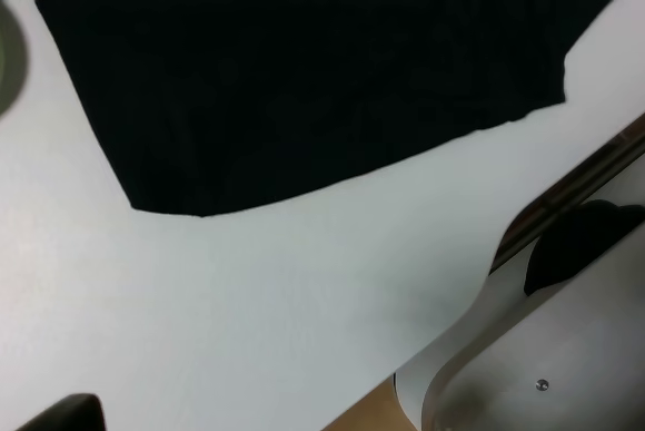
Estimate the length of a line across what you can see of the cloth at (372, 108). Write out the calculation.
Real size ≈ 20.6 cm
Edges: (83, 108), (539, 108)
Size in the image = 539 - 83 = 456 px
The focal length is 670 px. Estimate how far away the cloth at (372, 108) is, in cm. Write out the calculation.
Distance from the camera = focal length × real size / size in the image = 670 × 20.6 / 456 = 30.3 cm
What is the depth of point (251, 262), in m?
0.302
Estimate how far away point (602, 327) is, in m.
0.413
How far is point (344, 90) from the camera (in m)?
0.308
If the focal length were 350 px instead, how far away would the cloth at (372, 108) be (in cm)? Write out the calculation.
Distance from the camera = focal length × real size / size in the image = 350 × 20.6 / 456 = 15.8 cm
